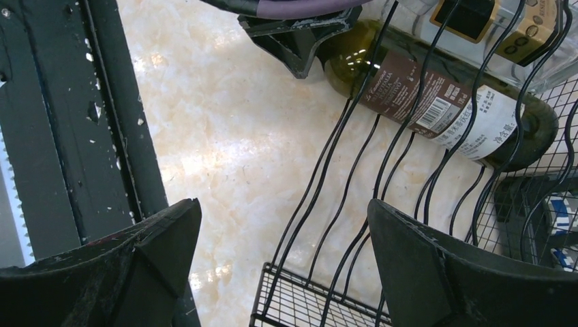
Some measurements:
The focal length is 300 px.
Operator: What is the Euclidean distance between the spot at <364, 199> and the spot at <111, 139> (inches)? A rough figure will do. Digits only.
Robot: 11
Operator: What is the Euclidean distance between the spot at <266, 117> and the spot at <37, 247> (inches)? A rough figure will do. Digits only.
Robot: 11
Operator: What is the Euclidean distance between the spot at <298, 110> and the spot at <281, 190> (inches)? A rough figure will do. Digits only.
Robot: 4
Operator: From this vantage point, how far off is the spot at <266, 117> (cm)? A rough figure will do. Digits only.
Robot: 33
